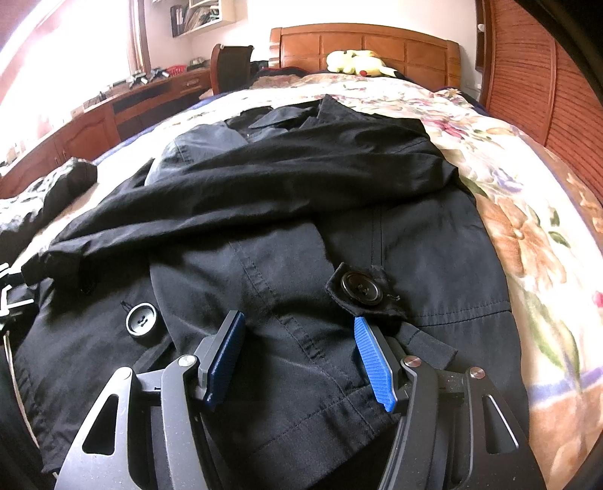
Q1. Depth comparison between point column 172, row 153 and point column 415, row 269: which is farther?
Options: point column 172, row 153 | point column 415, row 269
A1. point column 172, row 153

Q2. Say the depth of point column 144, row 119.
Options: 97.2 centimeters | 56.6 centimeters
A2. 97.2 centimeters

Q3. Need depth of point column 305, row 333 from the camera.
Options: 5.6 centimeters | 10.4 centimeters
A3. 10.4 centimeters

Q4. Which object lies further away from the lens, point column 430, row 93 or point column 133, row 187?
Options: point column 133, row 187 | point column 430, row 93
A4. point column 430, row 93

